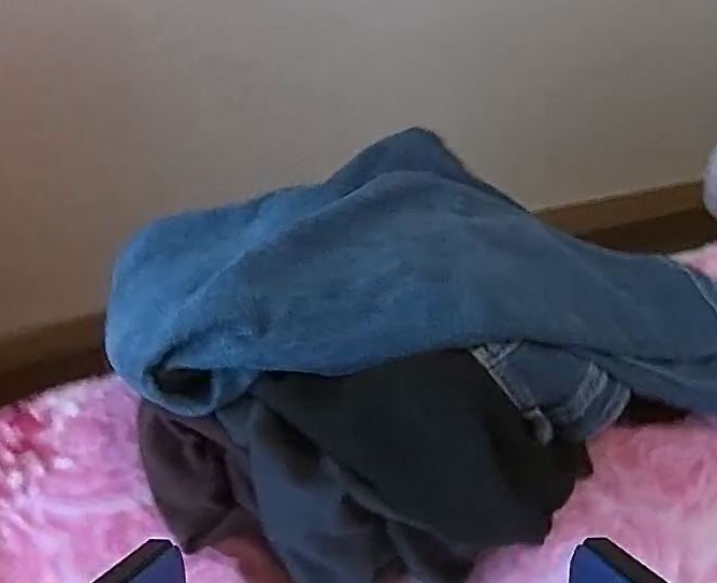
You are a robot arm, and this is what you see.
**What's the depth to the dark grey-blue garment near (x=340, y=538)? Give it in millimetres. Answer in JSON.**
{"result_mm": 421}

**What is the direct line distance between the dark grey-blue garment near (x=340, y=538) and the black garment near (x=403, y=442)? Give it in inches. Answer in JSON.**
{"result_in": 2.5}

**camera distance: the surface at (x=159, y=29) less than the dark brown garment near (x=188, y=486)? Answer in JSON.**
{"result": false}

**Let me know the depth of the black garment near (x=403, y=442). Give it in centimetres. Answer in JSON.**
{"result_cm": 41.7}

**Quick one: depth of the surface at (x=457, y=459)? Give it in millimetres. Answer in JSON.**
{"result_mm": 410}

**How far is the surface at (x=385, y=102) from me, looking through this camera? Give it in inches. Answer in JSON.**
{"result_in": 56.4}

